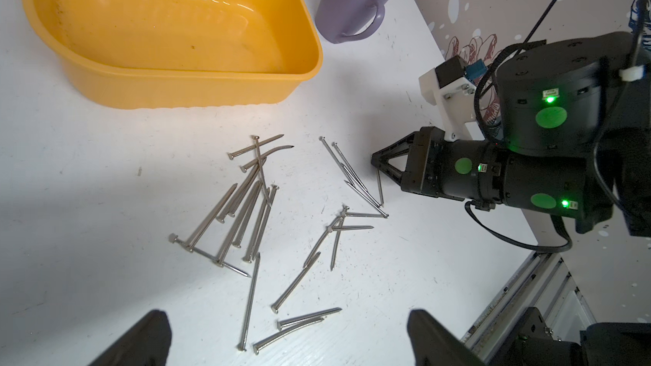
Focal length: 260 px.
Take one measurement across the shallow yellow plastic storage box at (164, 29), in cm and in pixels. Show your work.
Physical size ≈ 24.0 cm
Edge pixels: (33, 29), (314, 29)
Apparent size = 314 - 33 = 281 px
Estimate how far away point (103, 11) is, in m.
0.247
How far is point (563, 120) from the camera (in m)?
0.166
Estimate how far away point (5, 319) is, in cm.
15.7
